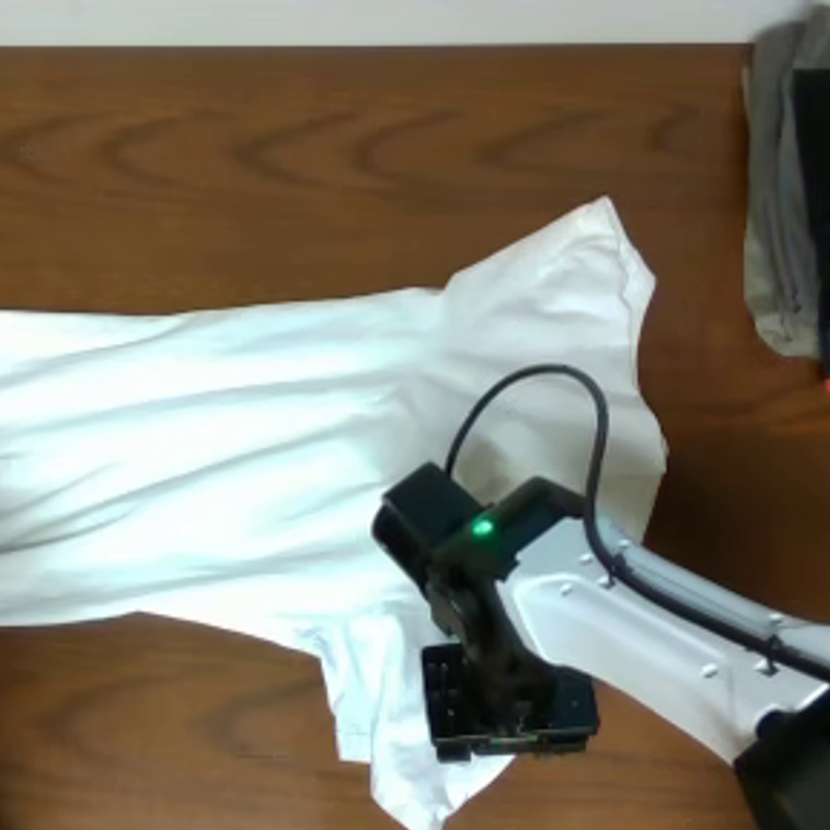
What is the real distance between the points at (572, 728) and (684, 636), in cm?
26.5
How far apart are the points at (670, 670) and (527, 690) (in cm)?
22.4
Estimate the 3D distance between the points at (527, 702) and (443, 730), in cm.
5.9
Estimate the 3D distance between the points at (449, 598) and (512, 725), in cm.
16.3
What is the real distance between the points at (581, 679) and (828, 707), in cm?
32.5
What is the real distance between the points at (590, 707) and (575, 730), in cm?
1.8
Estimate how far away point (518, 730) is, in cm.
78.4
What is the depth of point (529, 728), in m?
0.784
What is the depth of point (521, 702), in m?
0.754
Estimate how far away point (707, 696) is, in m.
0.507
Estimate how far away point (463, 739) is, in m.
0.784
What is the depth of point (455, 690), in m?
0.802
